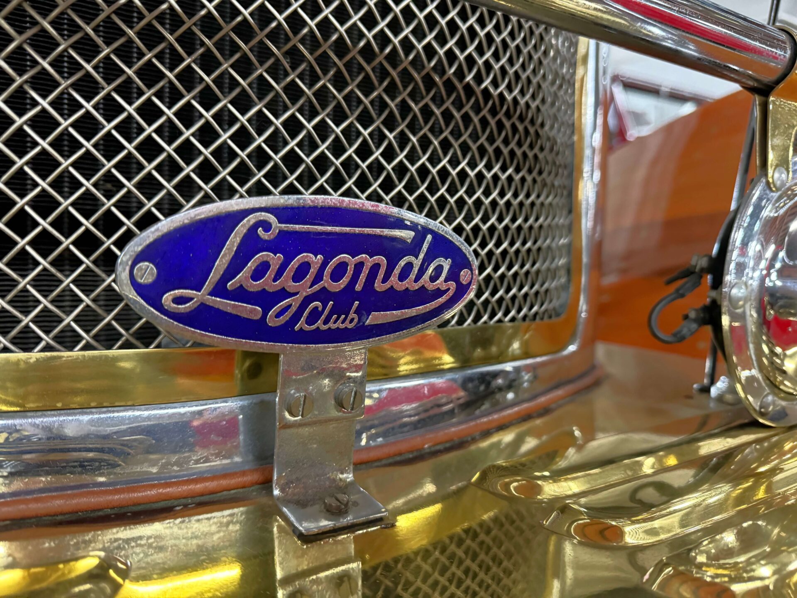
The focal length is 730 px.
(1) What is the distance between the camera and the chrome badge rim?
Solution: 21.4 centimetres
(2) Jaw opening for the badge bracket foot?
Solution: 2.6 centimetres
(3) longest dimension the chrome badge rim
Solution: 10.2 centimetres
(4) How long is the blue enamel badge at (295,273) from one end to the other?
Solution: 10.7 centimetres
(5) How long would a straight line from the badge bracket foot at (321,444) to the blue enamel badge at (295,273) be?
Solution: 6.3 centimetres
